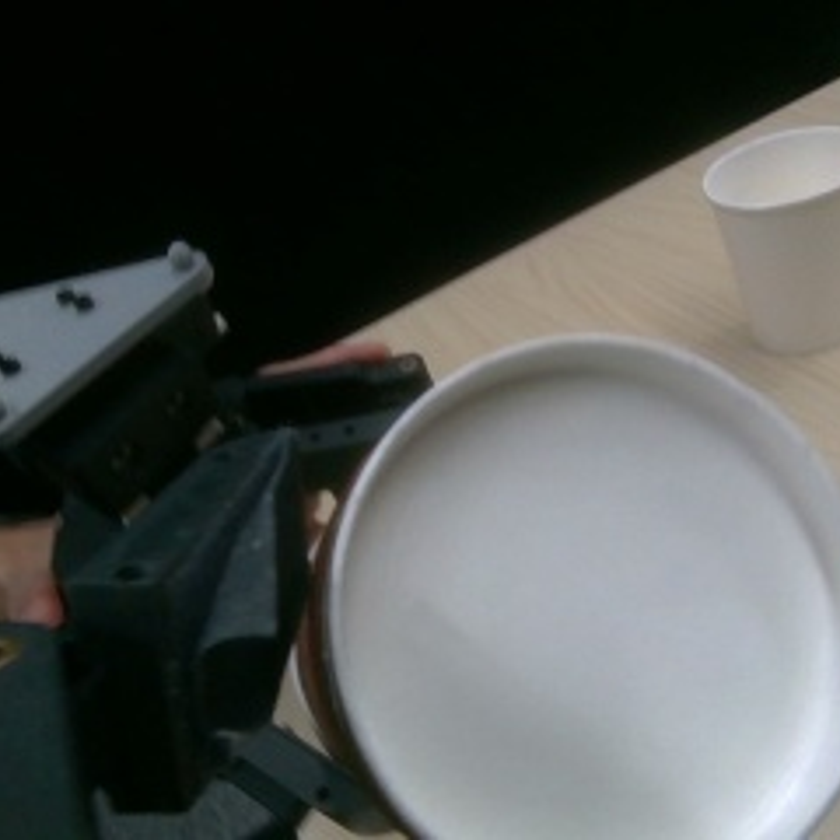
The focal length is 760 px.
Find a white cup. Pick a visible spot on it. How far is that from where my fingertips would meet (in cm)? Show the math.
Where the fingertips would meet: pixel (569, 478), depth ≈ 11.2 cm
White cup: pixel (817, 218), depth ≈ 32.7 cm
Ahead = object depth − fingertip depth = 32.7 − 11.2 = 21.5 cm
Right of the fingertips ≈ 12.5 cm
Down from the fingertips ≈ -9.6 cm
Distance = √(ahead² + right² + down²) = √(21.5² + 12.5² + (-9.6)²) = 26.7 cm
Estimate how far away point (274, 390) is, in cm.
23.2
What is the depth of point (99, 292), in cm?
18.9
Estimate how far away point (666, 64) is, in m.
0.769
